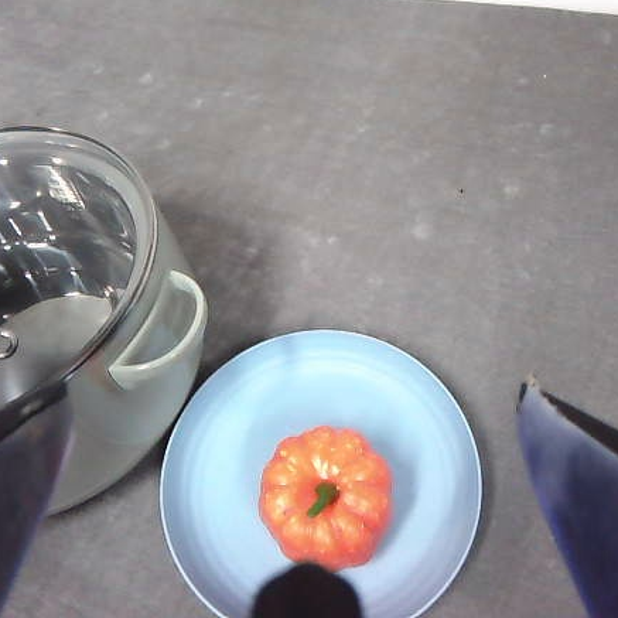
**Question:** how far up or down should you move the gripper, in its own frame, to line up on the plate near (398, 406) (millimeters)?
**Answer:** down by 168 mm

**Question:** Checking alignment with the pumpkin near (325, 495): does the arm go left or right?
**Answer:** right

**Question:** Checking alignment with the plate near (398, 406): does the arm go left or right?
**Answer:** right

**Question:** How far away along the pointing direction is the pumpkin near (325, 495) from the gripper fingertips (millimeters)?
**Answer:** 169 mm

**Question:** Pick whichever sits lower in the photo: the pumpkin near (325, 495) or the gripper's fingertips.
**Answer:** the pumpkin near (325, 495)

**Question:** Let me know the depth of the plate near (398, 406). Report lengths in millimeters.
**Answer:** 436 mm

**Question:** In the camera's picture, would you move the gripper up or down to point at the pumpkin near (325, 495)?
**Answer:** down

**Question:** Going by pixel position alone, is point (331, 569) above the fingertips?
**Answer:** no

